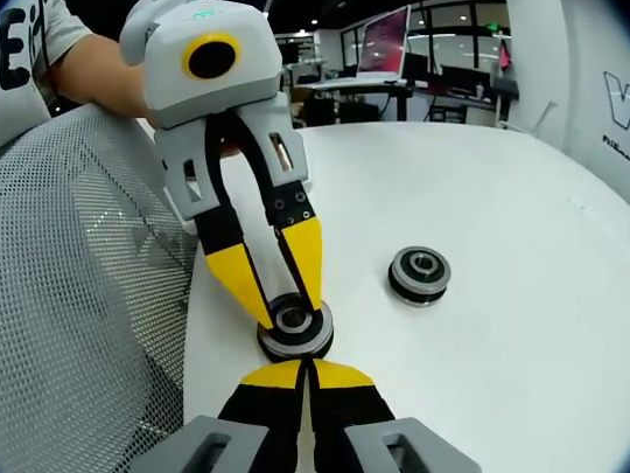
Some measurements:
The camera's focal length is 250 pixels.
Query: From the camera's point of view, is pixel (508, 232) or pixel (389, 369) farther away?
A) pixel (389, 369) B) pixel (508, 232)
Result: B) pixel (508, 232)
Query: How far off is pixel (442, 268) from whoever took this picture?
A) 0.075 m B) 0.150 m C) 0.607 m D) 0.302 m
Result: B) 0.150 m
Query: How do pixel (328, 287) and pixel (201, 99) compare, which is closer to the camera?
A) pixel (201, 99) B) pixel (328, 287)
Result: A) pixel (201, 99)
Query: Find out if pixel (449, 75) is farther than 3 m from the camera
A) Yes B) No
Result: B) No
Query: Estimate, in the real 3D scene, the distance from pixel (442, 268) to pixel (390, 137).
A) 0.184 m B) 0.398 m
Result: B) 0.398 m
